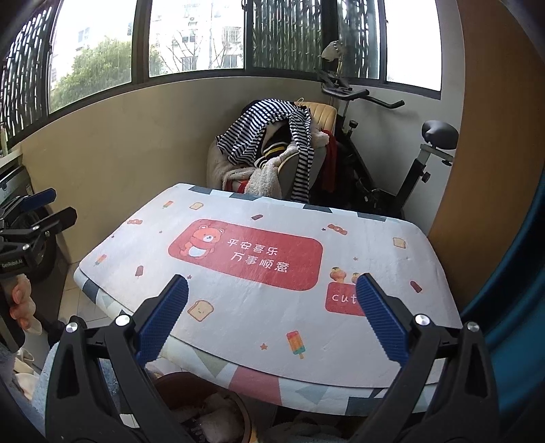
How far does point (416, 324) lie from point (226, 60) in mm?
1609

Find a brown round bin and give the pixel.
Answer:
(208, 406)

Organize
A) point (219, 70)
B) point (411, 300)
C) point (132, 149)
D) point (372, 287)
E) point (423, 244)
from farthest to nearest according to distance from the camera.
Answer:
1. point (219, 70)
2. point (132, 149)
3. point (423, 244)
4. point (411, 300)
5. point (372, 287)

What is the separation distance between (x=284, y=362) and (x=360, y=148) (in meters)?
1.457

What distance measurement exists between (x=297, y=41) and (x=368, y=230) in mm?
1588

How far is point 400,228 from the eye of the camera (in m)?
0.625

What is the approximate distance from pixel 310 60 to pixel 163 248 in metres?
1.721

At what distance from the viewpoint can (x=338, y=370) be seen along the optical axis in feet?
0.950

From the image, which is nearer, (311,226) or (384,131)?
(311,226)

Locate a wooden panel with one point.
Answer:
(491, 153)

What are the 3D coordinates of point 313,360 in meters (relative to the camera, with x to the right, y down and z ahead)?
(0.073, 0.256, 0.311)

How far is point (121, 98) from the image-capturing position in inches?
31.98

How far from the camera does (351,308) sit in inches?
15.75

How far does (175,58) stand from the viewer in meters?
0.960

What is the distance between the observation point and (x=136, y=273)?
46.7 centimetres

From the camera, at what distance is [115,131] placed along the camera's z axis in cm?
88.7

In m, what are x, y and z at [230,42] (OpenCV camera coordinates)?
(-0.299, -1.230, 1.055)

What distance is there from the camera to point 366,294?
10.3cm

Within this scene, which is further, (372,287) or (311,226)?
(311,226)
